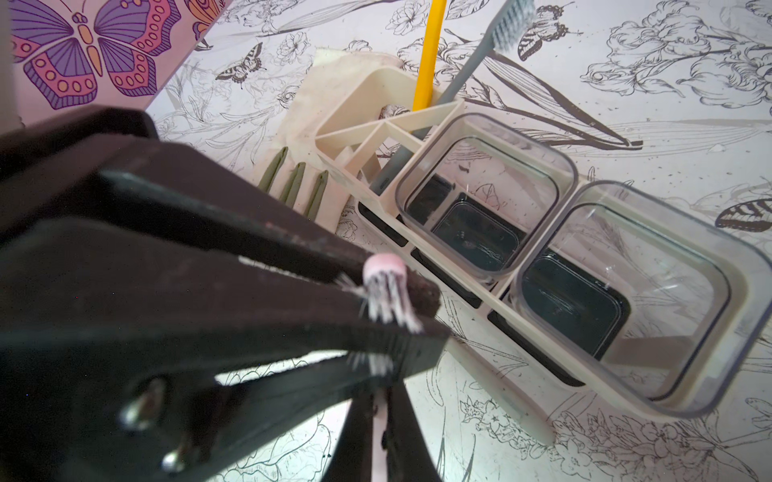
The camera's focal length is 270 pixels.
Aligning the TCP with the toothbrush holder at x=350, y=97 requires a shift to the left.
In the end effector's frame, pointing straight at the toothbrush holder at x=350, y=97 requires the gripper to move up.
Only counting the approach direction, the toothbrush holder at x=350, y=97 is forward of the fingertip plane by 0.148 m.
